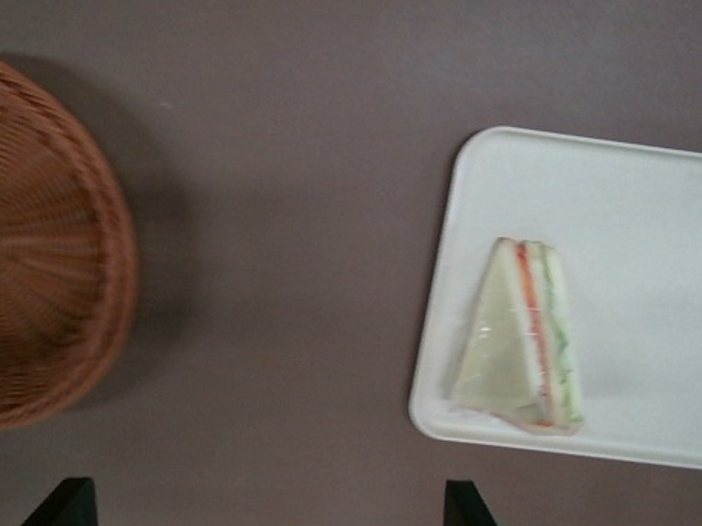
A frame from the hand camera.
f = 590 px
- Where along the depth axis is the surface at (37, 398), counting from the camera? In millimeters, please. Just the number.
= 450
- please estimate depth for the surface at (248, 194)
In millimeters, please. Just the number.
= 465
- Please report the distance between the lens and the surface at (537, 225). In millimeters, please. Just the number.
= 477
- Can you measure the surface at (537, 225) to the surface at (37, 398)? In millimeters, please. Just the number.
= 418
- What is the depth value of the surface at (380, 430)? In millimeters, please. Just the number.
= 522
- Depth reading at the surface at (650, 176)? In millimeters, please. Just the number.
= 470
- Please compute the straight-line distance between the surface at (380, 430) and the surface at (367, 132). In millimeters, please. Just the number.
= 257
